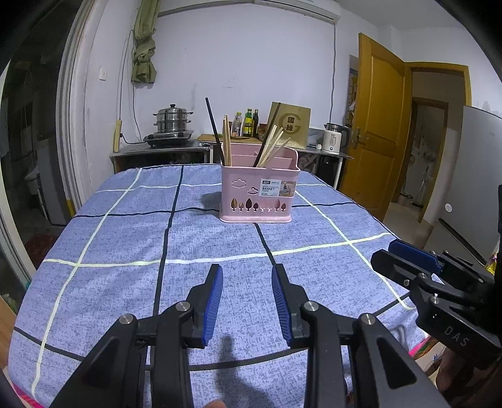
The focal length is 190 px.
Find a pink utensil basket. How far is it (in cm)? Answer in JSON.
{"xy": [255, 194], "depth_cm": 35.5}
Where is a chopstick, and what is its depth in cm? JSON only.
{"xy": [269, 156], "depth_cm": 36.4}
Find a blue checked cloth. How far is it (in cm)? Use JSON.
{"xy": [102, 271], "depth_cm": 21.7}
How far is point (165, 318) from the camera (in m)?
0.07
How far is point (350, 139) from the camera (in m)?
1.32
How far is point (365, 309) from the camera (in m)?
0.20
